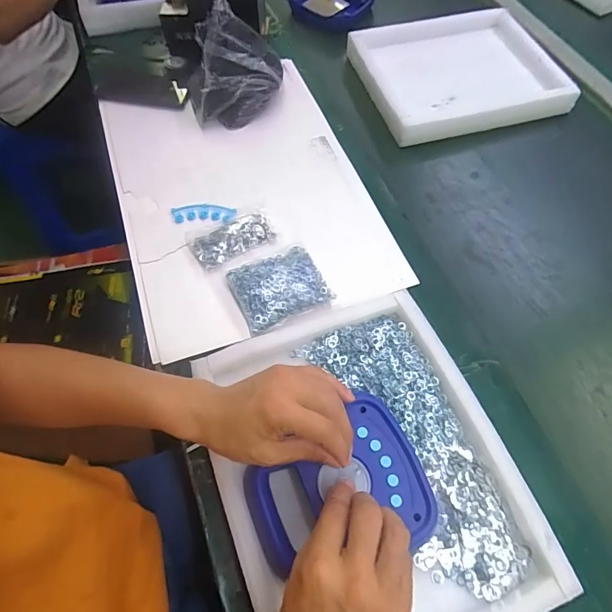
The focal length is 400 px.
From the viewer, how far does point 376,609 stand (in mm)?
286

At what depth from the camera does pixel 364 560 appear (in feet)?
0.974

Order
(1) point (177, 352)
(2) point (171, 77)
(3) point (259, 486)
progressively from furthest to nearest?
1. (2) point (171, 77)
2. (1) point (177, 352)
3. (3) point (259, 486)

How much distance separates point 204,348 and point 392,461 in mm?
266

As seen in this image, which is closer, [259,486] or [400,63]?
[259,486]

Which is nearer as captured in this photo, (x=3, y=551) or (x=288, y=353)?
(x=3, y=551)

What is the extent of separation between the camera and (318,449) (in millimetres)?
369

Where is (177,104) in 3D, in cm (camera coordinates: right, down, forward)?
(-23.6, -37.1, 74.4)

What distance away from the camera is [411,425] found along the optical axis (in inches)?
17.89

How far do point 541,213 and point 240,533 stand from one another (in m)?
0.628

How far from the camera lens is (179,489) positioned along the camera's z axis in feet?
1.965

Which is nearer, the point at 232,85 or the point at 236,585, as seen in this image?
the point at 236,585

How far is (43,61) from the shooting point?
912mm

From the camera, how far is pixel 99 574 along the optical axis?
388 mm

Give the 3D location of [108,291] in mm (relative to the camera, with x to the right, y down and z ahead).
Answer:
(-477, -34, 974)

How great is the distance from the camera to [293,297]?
53.2 cm

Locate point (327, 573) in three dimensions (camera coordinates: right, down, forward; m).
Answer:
(0.016, 0.197, 0.294)

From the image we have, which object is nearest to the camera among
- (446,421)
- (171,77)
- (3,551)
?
(3,551)

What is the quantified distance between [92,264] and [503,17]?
1048 millimetres

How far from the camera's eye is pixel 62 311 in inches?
38.25

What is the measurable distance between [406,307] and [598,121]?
0.539m

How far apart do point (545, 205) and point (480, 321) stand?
257 mm

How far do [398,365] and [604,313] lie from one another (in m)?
0.319
